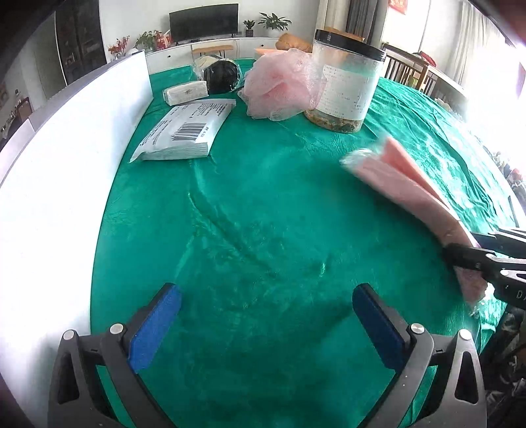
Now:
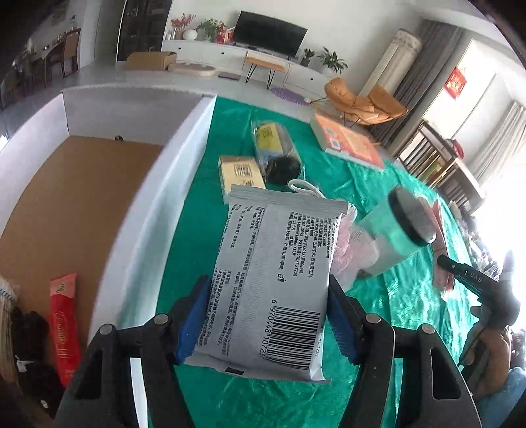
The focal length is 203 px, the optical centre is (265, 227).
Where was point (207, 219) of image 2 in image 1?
hidden
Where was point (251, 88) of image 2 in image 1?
hidden
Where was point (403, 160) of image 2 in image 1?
hidden
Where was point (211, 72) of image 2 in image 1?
hidden
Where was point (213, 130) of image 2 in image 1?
[160, 87]
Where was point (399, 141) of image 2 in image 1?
hidden
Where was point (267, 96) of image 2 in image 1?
hidden
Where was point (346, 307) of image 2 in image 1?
on the gripper
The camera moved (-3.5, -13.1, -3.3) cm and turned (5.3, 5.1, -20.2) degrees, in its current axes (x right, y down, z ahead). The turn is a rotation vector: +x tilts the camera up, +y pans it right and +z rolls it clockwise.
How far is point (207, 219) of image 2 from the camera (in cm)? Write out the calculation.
Match in image 1: hidden, so can't triangulate
Depth by eye: about 23.4 cm
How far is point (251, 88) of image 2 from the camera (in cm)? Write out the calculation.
Match in image 1: hidden, so can't triangulate
Depth by eye: about 191.2 cm
